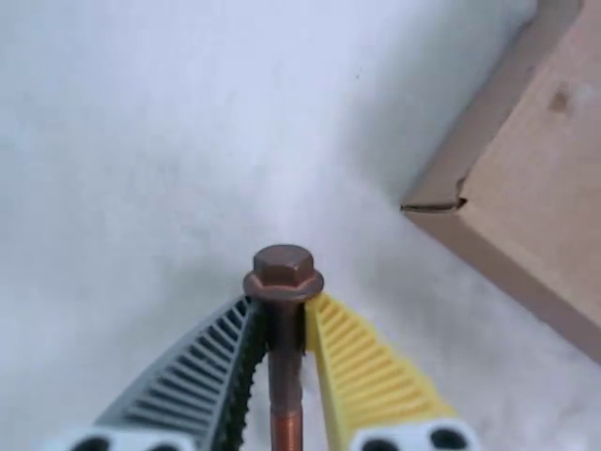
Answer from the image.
(1) Is the surface at 82,342 nearer to the camera than the surface at 422,420, or the other way round?
Solution: the surface at 422,420
(2) Which is closer to where the photo was taken from, the surface at 496,430 or the hex-headed copper bolt located at 284,278?
Solution: the hex-headed copper bolt located at 284,278
(3) How far off is the surface at 468,80 from whoever took this picture in centimeters? Roughly is fine. Write numbers in words.
Solution: fifteen centimetres
(4) what depth is the surface at 39,79 at
Use centimeters. Roughly is fine. Write numbers in words.
Solution: twelve centimetres
(5) how far the surface at 496,430 from the hex-headed copper bolt located at 284,278
Use centimeters. Roughly is fine. Write numbers in words.
Solution: eleven centimetres
(6) The surface at 500,360 and the surface at 16,403: which one is nearer to the camera?
Solution: the surface at 16,403
